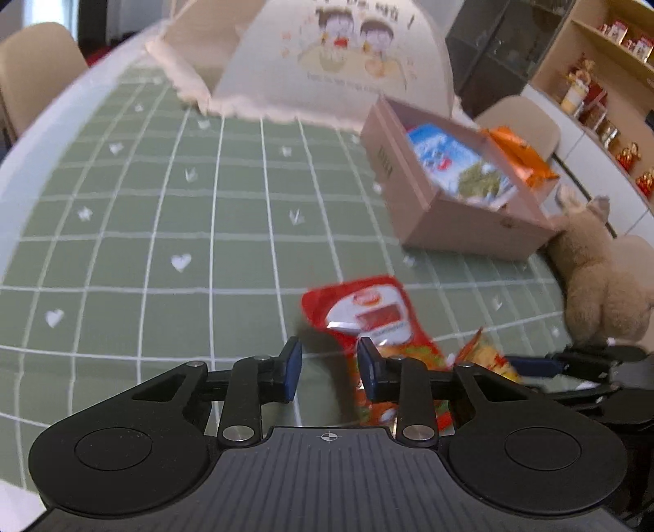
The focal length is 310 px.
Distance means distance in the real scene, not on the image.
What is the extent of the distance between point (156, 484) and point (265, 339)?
0.510 ft

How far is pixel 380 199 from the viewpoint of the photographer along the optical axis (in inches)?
12.42

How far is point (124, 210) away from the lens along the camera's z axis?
0.216 metres

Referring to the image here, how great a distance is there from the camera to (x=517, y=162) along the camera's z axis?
1.405ft

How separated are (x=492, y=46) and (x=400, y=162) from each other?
1.724m

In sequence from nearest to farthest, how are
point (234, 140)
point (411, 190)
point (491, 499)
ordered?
point (491, 499), point (411, 190), point (234, 140)

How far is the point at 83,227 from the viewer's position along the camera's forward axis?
19.4cm

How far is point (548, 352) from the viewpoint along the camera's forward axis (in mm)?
266

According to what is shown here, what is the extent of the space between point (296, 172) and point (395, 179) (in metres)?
0.103

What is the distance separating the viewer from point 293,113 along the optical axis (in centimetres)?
37.2

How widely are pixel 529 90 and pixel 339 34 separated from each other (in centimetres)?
129.6

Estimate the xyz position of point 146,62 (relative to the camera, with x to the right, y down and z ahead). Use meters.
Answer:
(-0.345, -0.395, 0.406)

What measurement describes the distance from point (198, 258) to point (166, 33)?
62.8 centimetres

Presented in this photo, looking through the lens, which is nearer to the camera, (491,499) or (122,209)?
(491,499)

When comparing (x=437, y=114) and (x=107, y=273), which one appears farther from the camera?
(x=437, y=114)

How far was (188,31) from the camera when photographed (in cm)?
45.9

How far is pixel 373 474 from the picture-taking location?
0.049 m

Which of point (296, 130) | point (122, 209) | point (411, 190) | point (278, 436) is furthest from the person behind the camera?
point (296, 130)

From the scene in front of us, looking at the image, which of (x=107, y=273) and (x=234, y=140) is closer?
(x=107, y=273)

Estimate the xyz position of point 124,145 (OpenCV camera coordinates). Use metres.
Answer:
(-0.222, -0.135, 0.260)

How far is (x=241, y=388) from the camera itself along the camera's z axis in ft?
0.261

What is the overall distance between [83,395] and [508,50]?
6.447ft

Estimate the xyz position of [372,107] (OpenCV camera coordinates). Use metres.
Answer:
(0.059, -0.214, 0.360)
